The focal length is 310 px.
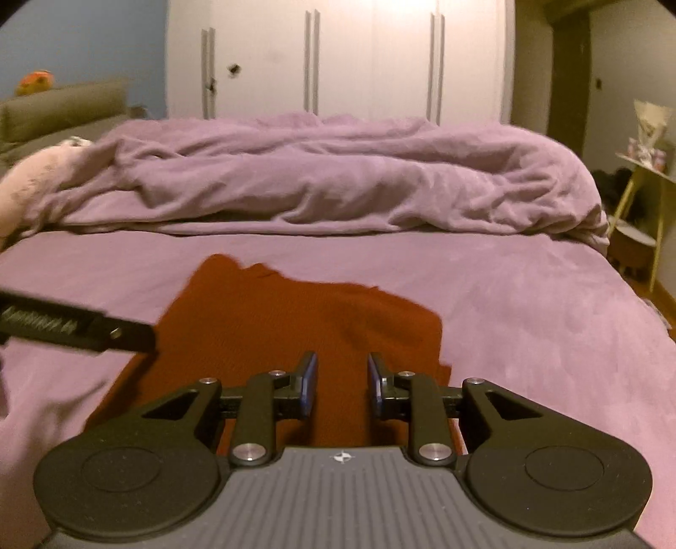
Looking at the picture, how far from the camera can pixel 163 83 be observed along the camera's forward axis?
5.978 ft

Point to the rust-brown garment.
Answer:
(296, 330)

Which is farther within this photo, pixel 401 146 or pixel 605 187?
pixel 605 187

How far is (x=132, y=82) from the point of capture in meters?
1.512

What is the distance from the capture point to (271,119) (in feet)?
3.449

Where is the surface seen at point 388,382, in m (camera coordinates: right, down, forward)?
(0.015, 0.033, 0.102)

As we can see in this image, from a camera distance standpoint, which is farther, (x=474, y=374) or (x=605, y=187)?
(x=605, y=187)

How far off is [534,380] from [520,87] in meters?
3.771

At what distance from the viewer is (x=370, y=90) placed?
1729 mm

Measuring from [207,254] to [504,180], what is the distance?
20.87 inches

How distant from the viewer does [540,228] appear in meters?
0.470

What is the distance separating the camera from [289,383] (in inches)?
3.88

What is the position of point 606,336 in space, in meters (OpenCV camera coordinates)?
(0.292, 0.056, 0.255)

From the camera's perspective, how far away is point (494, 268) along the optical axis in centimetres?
37.7

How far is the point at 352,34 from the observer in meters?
1.533

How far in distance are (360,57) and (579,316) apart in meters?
2.006

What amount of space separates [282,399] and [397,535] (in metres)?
0.059

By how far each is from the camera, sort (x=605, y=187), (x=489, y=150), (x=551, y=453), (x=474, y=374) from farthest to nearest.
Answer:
1. (x=605, y=187)
2. (x=489, y=150)
3. (x=474, y=374)
4. (x=551, y=453)
